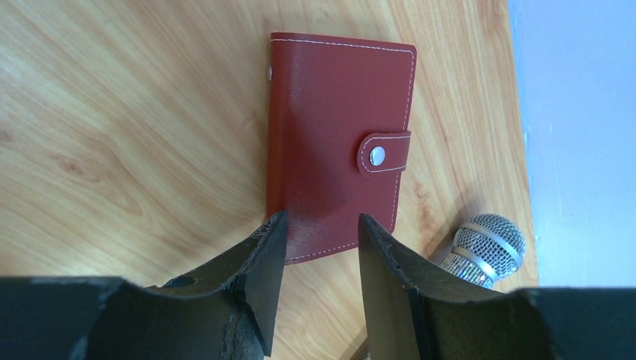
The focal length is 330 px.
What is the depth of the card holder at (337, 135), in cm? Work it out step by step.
Real size ≈ 10.3 cm
Edges: (338, 252), (343, 37)
Size in the image = √((343 - 338)² + (252 - 37)²) = 215 px
Depth = focal length · real size / size in the image = 330 · 10.3 / 215 = 15.8 cm
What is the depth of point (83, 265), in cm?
11.9
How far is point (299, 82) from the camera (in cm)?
13.1
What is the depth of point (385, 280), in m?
0.086
